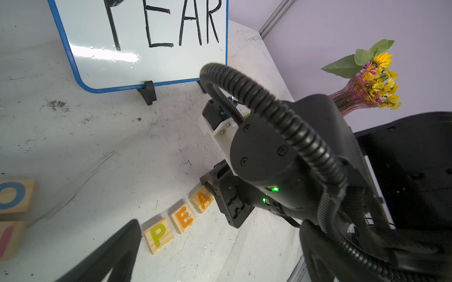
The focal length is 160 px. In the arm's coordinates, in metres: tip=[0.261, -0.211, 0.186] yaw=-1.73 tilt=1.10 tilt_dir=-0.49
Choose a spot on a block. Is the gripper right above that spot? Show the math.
Block: pixel (159, 234)
Going straight down, the gripper lands at: (157, 234)
Error right in the picture: about 0.003 m
Error up in the picture: about -0.001 m
Picture right, in the arm's axes = (cos(yaw), sin(yaw)) = (cos(-1.73), sin(-1.73)) = (-0.159, -0.987)
Picture up, in the arm's axes = (-sin(yaw), cos(yaw)) = (0.987, -0.159)
Move = error right * picture right + error up * picture up = 0.003 * (-0.159, -0.987) + (-0.001) * (0.987, -0.159) = (-0.001, -0.003) m
New position = tip + move = (0.261, -0.211) + (-0.001, -0.003) = (0.260, -0.214) m
Distance to move = sqrt((-0.001)^2 + (-0.003)^2) = 0.003 m
Lined up (within 0.02 m)? 0.003 < 0.02, so yes
